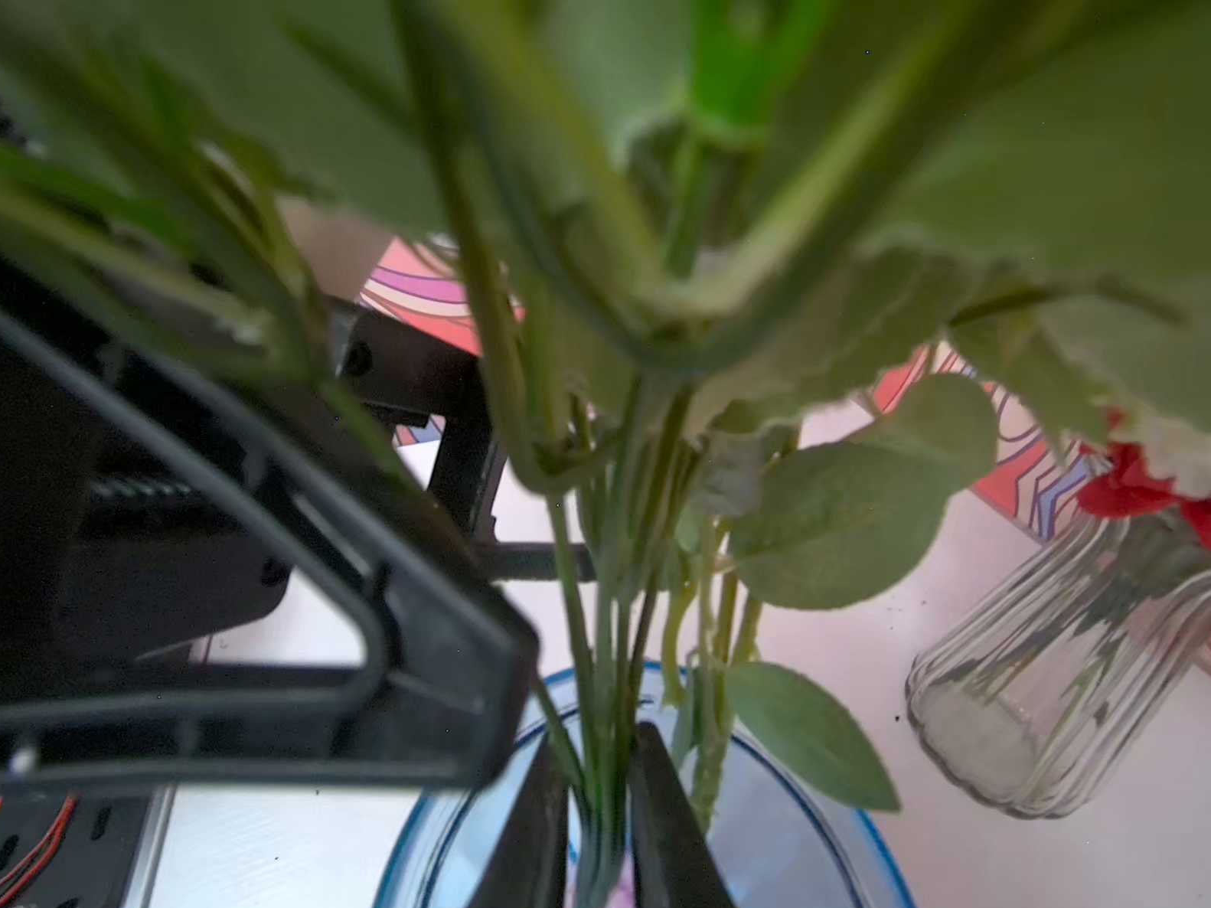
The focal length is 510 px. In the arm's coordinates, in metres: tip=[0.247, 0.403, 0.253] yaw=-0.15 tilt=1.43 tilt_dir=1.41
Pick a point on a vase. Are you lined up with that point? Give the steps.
Vase: at (1131, 620)
Where the gripper would land if lowered straight down: (608, 751)
Error right in the image ≈ 0.255 m
Error up in the image ≈ 0.111 m
Image right, in the arm's axes = (cos(yaw), sin(yaw)) = (cos(-0.15), sin(-0.15)) = (0.989, -0.149)
Image up, in the arm's axes = (-sin(yaw), cos(yaw)) = (0.149, 0.989)
Move = error right · image right + error up · image up = 0.255 · (0.989, -0.149) + 0.111 · (0.149, 0.989) = (0.269, 0.072) m
New position = tip + move = (0.247, 0.403) + (0.269, 0.072) = (0.516, 0.475) m
Distance to move = √(0.269² + 0.072²) = 0.278 m
Lined up (within 0.02 m)? 0.278 ≥ 0.02, so no
